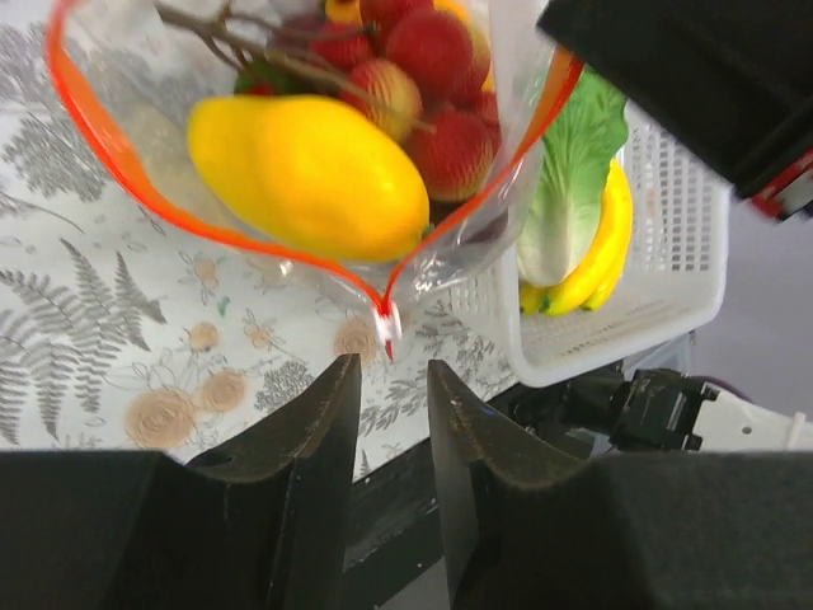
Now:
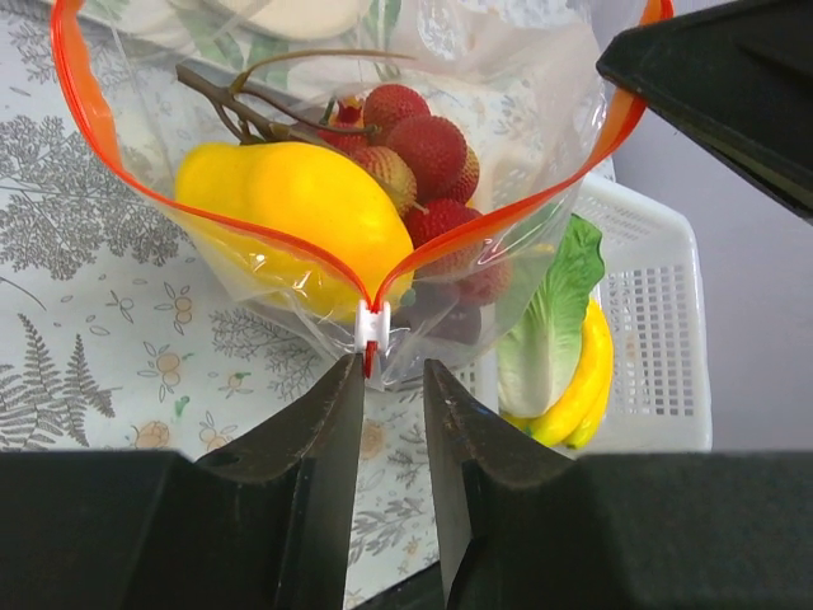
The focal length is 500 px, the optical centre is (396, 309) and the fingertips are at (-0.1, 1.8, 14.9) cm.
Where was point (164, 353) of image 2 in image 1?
[199, 260]
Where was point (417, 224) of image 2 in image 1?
[424, 144]
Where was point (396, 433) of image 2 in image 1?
[422, 310]
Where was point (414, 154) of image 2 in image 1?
[416, 61]
